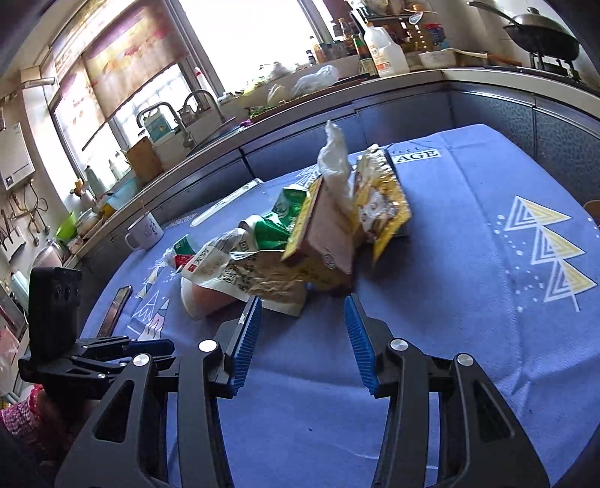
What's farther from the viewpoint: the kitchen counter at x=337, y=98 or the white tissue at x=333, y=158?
kitchen counter

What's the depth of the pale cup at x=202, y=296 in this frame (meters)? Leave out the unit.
0.229

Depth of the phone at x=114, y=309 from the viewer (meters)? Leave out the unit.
0.384

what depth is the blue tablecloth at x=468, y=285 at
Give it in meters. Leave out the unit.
0.162

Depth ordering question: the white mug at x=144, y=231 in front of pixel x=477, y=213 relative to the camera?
No.

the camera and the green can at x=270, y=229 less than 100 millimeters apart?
No.

